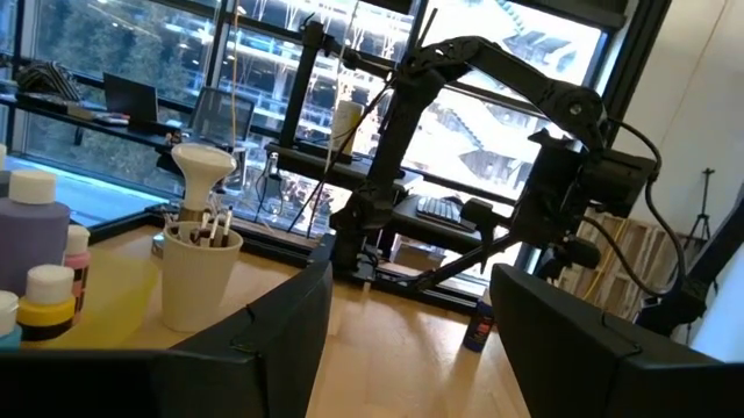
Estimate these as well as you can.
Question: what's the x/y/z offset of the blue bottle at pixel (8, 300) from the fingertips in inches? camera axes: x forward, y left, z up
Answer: (5.2, 9.7, -1.5)

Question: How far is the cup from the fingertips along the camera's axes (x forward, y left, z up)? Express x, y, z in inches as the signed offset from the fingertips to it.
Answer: (11.2, 7.8, -1.5)

